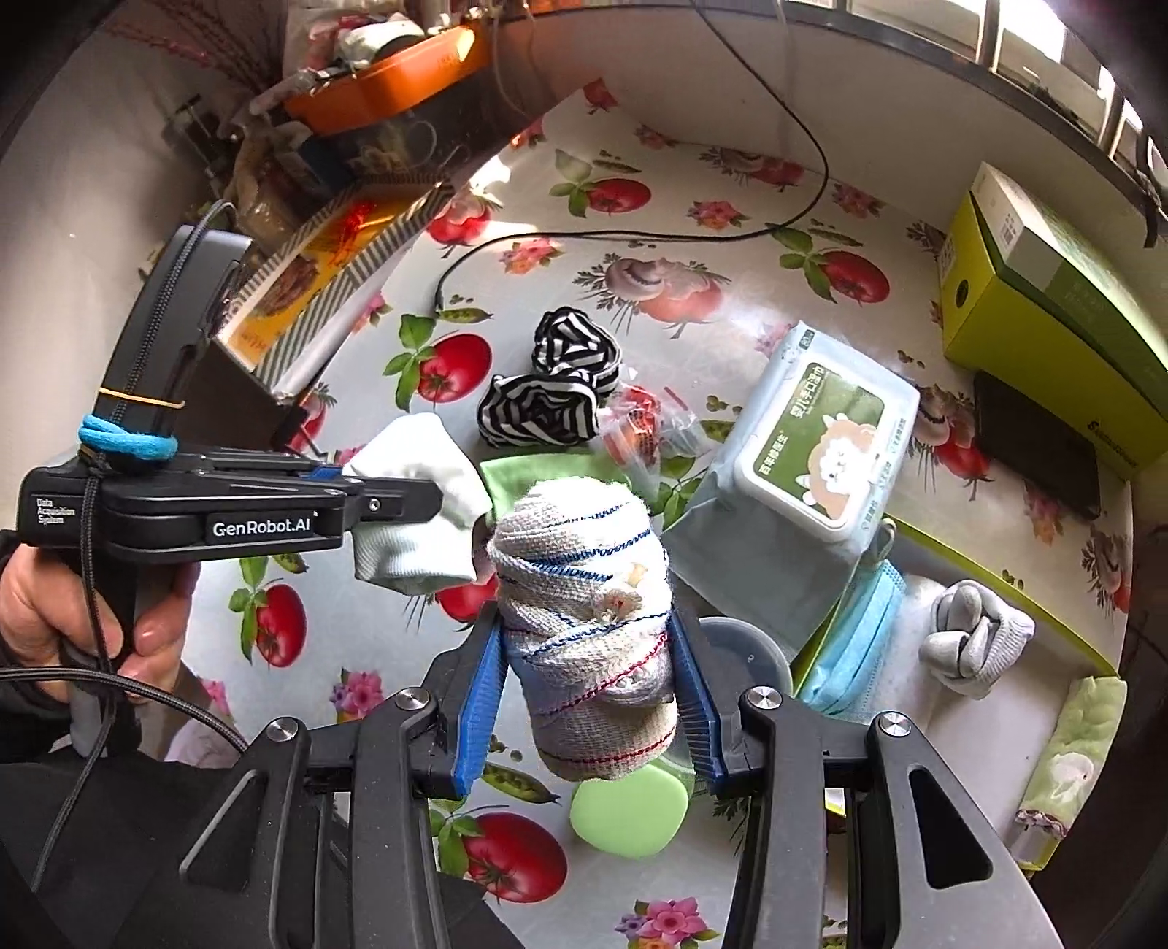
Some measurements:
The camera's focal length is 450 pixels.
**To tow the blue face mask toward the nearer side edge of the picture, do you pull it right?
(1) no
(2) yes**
(2) yes

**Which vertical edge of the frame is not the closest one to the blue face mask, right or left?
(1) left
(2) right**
(1) left

